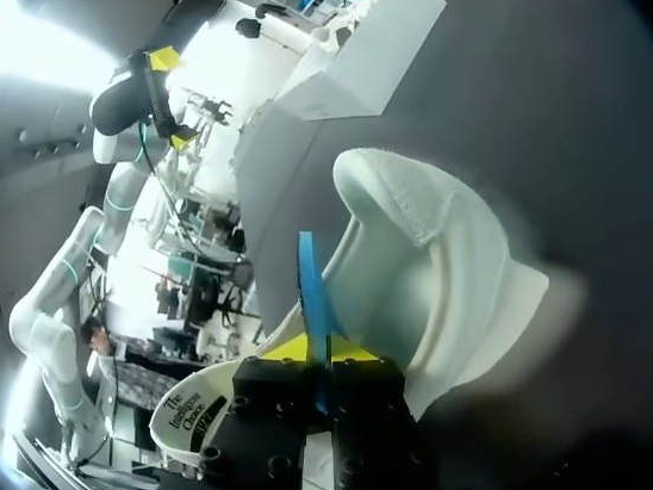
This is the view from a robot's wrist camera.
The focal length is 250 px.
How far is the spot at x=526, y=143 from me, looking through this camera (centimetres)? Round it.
Approximately 13 centimetres.
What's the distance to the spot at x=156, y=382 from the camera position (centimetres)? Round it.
It's roughly 149 centimetres from the lens.
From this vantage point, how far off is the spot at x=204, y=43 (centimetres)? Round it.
It's 302 centimetres away.
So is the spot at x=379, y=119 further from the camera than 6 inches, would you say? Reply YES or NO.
YES.
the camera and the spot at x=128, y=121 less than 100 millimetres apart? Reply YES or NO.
NO.
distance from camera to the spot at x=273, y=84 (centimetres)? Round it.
I'd say 386 centimetres.
